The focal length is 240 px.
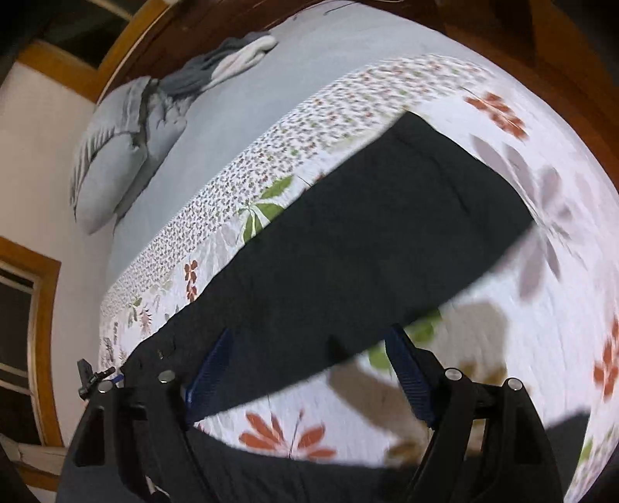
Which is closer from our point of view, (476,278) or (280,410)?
(476,278)

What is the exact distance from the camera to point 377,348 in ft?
0.65

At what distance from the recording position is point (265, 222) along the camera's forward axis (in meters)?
0.33

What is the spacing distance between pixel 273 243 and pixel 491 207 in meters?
0.25

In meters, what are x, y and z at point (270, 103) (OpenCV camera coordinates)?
(-0.089, -0.370, 0.454)

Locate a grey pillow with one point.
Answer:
(112, 166)

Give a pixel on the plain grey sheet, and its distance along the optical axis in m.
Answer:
[240,116], 0.520 m

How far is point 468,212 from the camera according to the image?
0.18 metres

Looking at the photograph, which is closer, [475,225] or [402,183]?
[475,225]

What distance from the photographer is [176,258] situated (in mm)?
504

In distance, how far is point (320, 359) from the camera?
0.735 feet

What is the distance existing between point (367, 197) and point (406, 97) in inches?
6.99

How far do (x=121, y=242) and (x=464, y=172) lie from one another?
1245 mm

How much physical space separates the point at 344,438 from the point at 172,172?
0.87m

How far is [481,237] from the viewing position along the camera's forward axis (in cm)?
16.5

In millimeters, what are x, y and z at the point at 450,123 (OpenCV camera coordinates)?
(167, -166, 209)

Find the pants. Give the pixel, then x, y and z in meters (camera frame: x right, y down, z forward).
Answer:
(367, 240), at (0.057, -0.024, 0.229)

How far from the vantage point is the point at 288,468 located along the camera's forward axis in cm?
19.7

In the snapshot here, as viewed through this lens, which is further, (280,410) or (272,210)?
(272,210)

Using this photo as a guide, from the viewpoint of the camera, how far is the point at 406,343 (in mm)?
91
